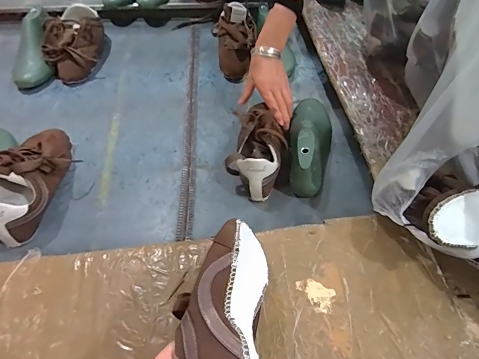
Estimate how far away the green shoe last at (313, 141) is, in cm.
63.1
